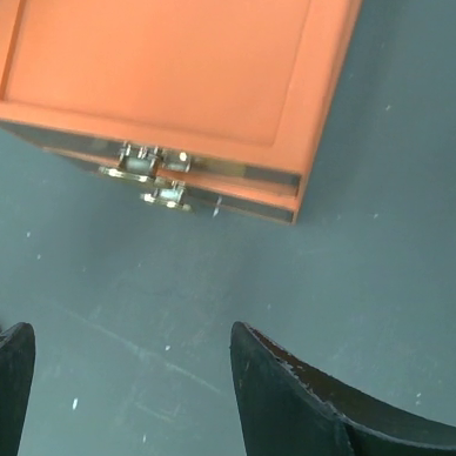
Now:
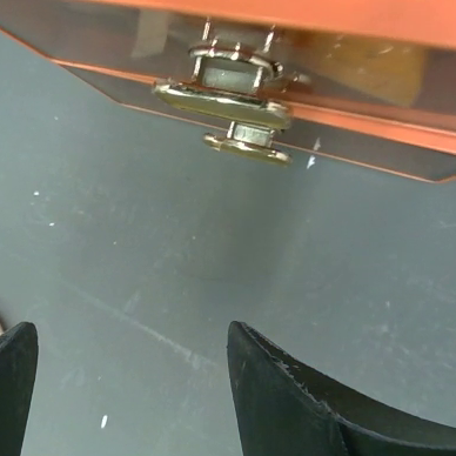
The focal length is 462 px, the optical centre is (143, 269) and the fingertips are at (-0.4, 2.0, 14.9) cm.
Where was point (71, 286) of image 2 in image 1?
[51, 301]
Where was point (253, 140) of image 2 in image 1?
[171, 197]
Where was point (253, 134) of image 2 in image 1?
[170, 193]
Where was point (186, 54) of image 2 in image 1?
[117, 150]
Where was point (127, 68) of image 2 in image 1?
[85, 153]
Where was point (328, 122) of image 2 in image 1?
[207, 186]
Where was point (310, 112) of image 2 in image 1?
[194, 179]
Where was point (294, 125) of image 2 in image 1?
[187, 187]
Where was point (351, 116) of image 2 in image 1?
[217, 182]
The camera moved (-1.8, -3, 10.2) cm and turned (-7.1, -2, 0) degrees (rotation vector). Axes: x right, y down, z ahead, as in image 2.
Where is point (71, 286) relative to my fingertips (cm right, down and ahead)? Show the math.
Match in image 1: (51, 301)
Lens distortion: small
Corrected for the turn = (51, 301) rotated by (7.1, 2, 0) degrees = (68, 244)
Shift in y = 244 − 286 = -42 px
Pixels from centre = 244 − 269 = -25 px
Depth = (focal length × move down − pixels from centre × move ahead) ÷ shift = (462 × (-3) − (-25) × 10.2) ÷ (-42) = (-1386 − (-255)) ÷ (-42) = -1131 ÷ (-42) = 26.9 cm
Right of the camera = (x − centre x) × depth ÷ focal length = (71 − 143) × 26.9 ÷ 462 = -4.2 cm
Down from the camera = (y − centre y) × depth ÷ focal length = (286 − 269) × 26.9 ÷ 462 = 1.0 cm
Offset = (right, down, depth) − fingertips = (-4.2, 1.0, 26.9) − (-0.4, 2.0, 14.9) = (-3.8, -1.0, 12.0) cm
Would the fingertips close on that exact spot? no
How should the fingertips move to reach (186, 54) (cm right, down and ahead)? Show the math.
Match in image 1: (117, 150)
Lens distortion: small
Corrected for the turn = (117, 150) rotated by (7.1, 2, 0) degrees = (132, 87)
Shift in x = 132 − 186 = -54 px
Pixels from centre = 132 − 143 = -11 px
Depth = (focal length × move right − pixels from centre × move ahead) ÷ shift = (462 × (-1.8) − (-11) × 10.2) ÷ (-54) = (-831.6 − (-112.2)) ÷ (-54) = -719.4 ÷ (-54) = 13.3 cm
Right of the camera = (x − centre x) × depth ÷ focal length = (186 − 143) × 13.3 ÷ 462 = 1.2 cm
Down from the camera = (y − centre y) × depth ÷ focal length = (54 − 269) × 13.3 ÷ 462 = -6.2 cm
Offset = (right, down, depth) − fingertips = (1.2, -6.2, 13.3) − (-0.4, 2.0, 14.9) = (1.6, -8.2, -1.6) cm
Would the fingertips close on that exact spot? no
